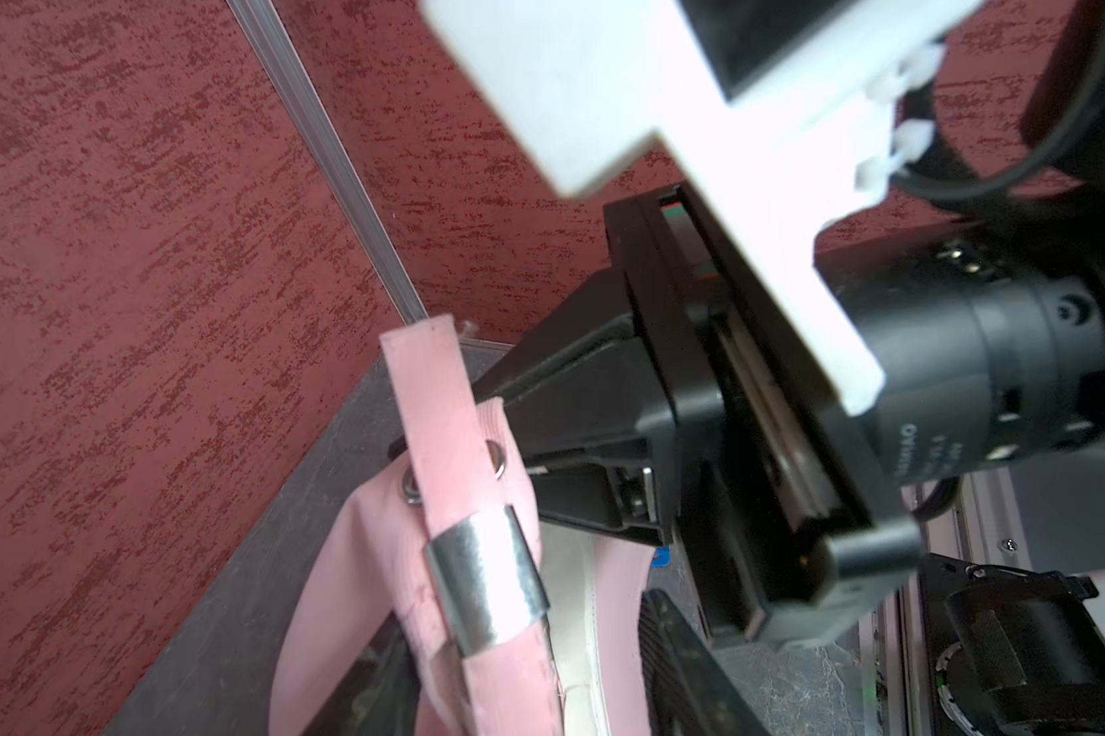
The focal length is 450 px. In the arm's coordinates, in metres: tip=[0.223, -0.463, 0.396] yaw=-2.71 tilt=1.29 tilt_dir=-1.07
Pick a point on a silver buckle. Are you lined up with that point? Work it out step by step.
Silver buckle: at (486, 590)
Going straight down, the gripper lands at: (532, 614)
Offset right in the image ≈ -0.004 m
Offset up in the image ≈ -0.002 m
Image right, in the arm's axes = (cos(yaw), sin(yaw)) = (cos(-2.71), sin(-2.71)) = (-0.908, -0.418)
Image up, in the arm's axes = (-sin(yaw), cos(yaw)) = (0.418, -0.908)
Move = offset right · image right + offset up · image up = -0.004 · (-0.908, -0.418) + (-0.002) · (0.418, -0.908) = (0.003, 0.003) m
Target = tip + move = (0.223, -0.463) + (0.003, 0.003) = (0.226, -0.460) m
Distance to move = √(0.003² + 0.003²) = 0.004 m
Lined up (within 0.02 m)? 0.004 < 0.02, so yes
